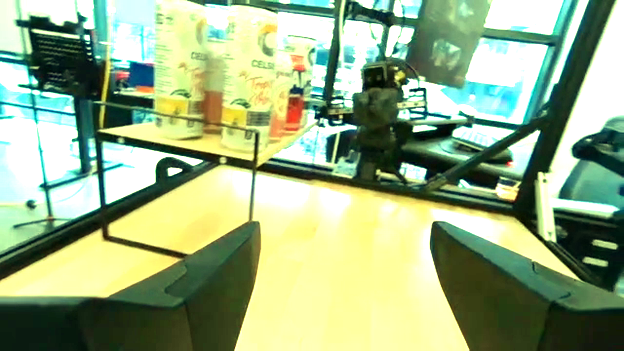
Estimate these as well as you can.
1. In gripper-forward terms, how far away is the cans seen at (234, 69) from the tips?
25.9 cm
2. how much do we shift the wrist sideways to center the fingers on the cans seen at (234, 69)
left 9.7 cm
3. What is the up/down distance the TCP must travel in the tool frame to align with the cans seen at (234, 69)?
up 5.0 cm
